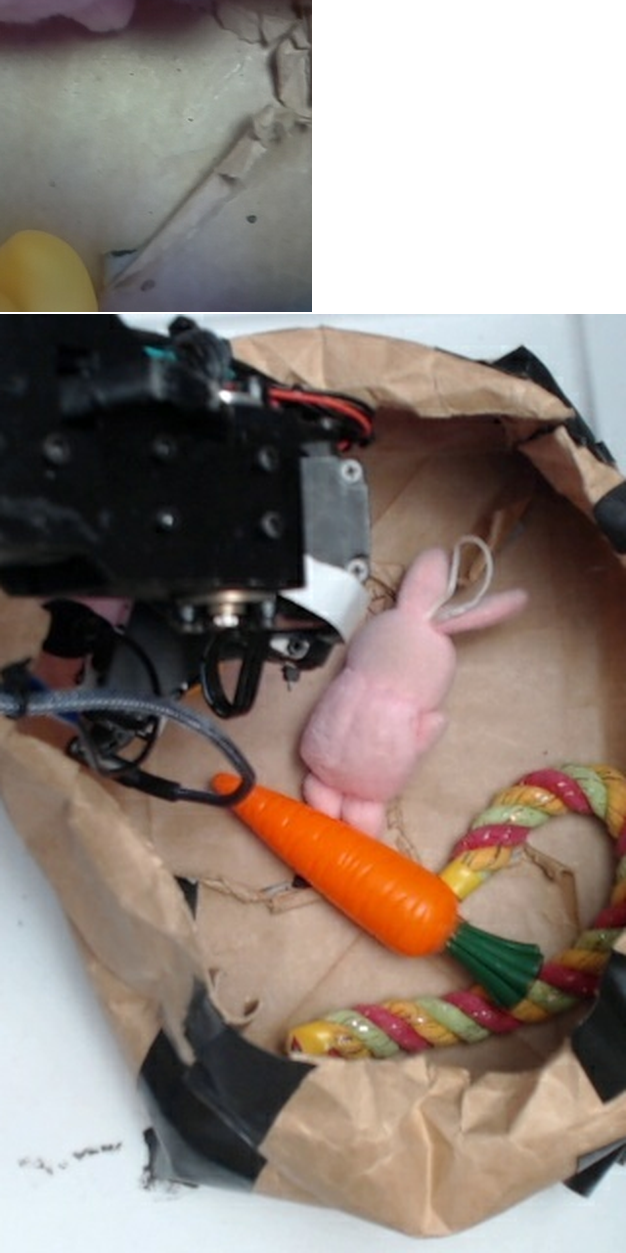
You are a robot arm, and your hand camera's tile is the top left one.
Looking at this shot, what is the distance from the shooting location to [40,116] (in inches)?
3.28

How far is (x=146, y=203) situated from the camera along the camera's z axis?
8.7 centimetres

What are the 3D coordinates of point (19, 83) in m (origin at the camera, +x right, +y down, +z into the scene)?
(-0.027, -0.015, 0.082)

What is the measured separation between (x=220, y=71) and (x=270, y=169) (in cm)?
2.3

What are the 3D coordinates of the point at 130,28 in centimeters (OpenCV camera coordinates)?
(-0.5, -2.6, 8.6)

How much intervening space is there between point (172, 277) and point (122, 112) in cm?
3.7

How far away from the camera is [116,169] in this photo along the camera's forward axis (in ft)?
0.282

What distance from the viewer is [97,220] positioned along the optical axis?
8.5 cm

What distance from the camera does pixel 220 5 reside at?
88mm

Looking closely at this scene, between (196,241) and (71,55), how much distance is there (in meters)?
0.046

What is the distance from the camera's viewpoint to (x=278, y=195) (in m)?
0.090

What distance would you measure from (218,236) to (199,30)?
0.142 ft

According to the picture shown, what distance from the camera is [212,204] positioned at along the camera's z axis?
0.285 feet

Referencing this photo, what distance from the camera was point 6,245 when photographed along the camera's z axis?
0.081 meters

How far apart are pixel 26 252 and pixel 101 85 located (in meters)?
0.037

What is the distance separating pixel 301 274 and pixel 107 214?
46mm

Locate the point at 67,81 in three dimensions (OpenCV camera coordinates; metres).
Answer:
(-0.018, -0.015, 0.084)

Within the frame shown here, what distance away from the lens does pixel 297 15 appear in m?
0.089
